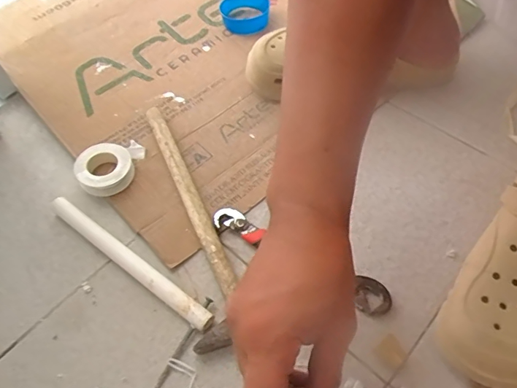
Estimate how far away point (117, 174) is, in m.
0.517
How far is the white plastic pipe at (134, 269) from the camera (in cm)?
47.5
